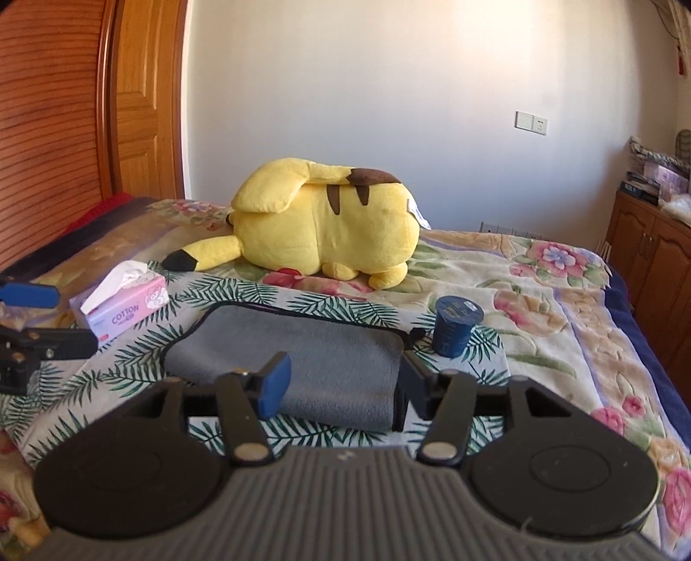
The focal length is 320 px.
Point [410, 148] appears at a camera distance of 142.7 centimeters.
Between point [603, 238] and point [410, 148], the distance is 116.9 centimeters.
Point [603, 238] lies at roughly 131.3 centimeters from the camera.
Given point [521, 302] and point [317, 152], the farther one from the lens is point [317, 152].
